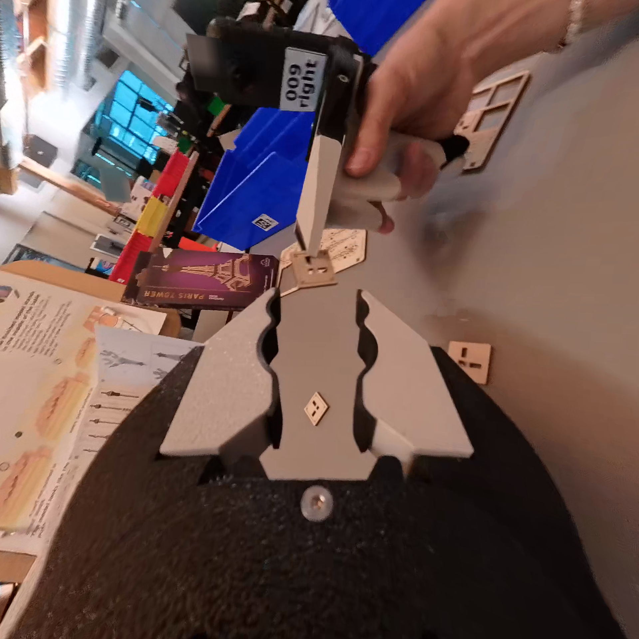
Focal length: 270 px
In this photo, of pixel (x=601, y=118) and pixel (x=360, y=231), the more distant one is pixel (x=360, y=231).
The distance between the lens and pixel (x=144, y=403) is 7.3 centimetres.
The camera sees pixel (x=27, y=14) at a depth of 396.5 centimetres.
Of pixel (x=77, y=530) and pixel (x=230, y=134), the one farther from the camera is pixel (x=230, y=134).
Measured from the camera, pixel (x=202, y=159) is 373.4 centimetres away.
